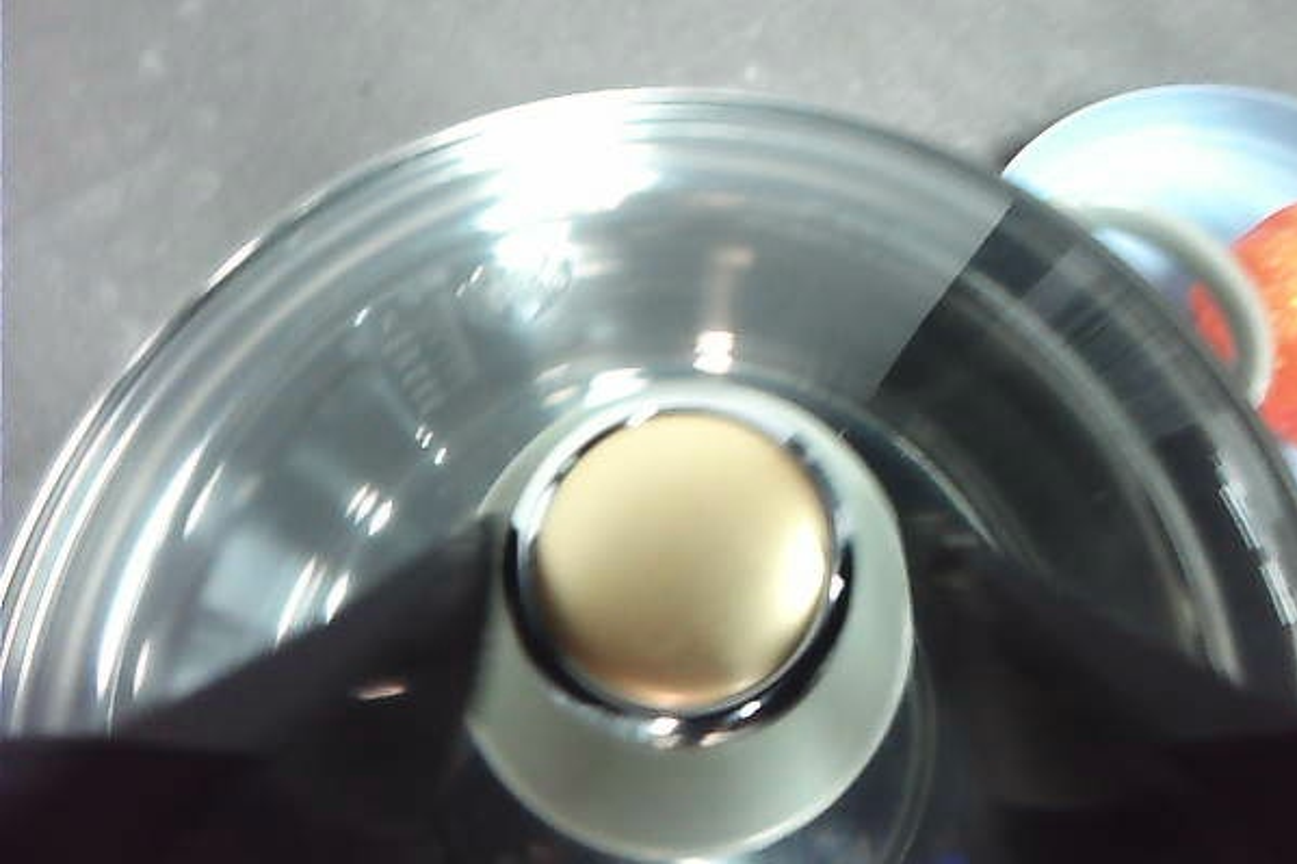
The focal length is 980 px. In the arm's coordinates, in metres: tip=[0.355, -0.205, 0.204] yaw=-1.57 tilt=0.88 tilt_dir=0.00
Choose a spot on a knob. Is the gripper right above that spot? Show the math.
Knob: pixel (680, 564)
Going straight down, the gripper lands at: (708, 544)
Gap right in the image: about -0.003 m
Gap up in the image: about -0.005 m
Image right, in the arm's axes = (cos(yaw), sin(yaw)) = (cos(-1.57), sin(-1.57)) = (0.001, -1.000)
Image up, in the arm's axes = (-sin(yaw), cos(yaw)) = (1.000, 0.001)
Move = gap right * image right + gap up * image up = -0.003 * (0.001, -1.000) + (-0.005) * (1.000, 0.001) = (-0.005, 0.003) m
Target = tip + move = (0.355, -0.205) + (-0.005, 0.003) = (0.350, -0.202) m
Distance to move = sqrt((-0.005)^2 + 0.003^2) = 0.006 m
Lined up (within 0.02 m)? 0.006 < 0.02, so yes
